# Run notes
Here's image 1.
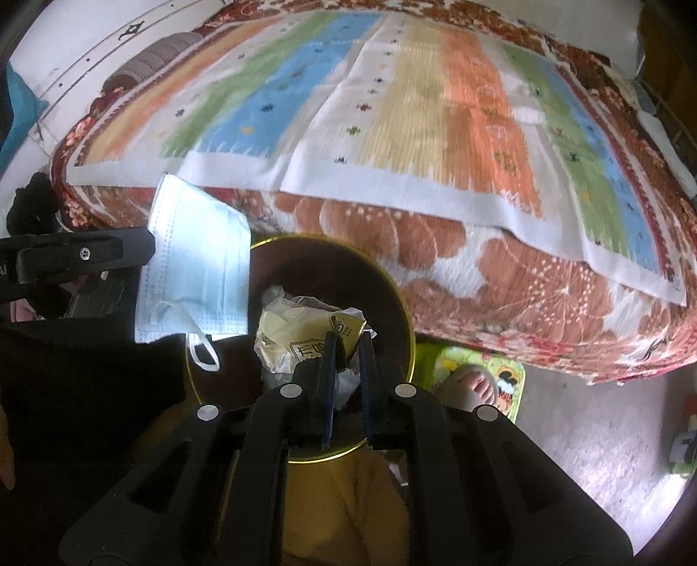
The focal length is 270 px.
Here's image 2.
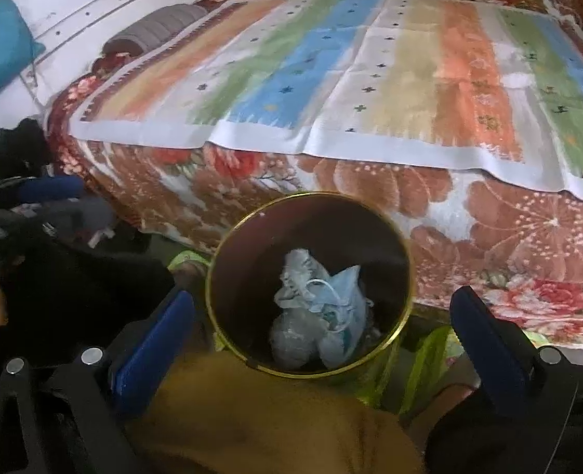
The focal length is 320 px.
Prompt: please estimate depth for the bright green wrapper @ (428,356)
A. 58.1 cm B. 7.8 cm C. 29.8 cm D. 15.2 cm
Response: A.

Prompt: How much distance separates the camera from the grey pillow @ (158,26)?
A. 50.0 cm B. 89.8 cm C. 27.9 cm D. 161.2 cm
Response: B.

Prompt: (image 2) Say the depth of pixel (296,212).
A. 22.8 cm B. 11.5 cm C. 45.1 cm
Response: C.

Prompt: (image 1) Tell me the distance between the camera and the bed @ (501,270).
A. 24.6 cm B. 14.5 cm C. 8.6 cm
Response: A.

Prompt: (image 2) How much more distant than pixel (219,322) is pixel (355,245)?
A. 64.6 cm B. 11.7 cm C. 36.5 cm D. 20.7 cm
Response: B.

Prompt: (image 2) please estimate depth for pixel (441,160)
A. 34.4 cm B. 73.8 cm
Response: A.

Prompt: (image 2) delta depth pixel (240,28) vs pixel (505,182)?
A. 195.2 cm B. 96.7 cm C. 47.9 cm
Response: C.

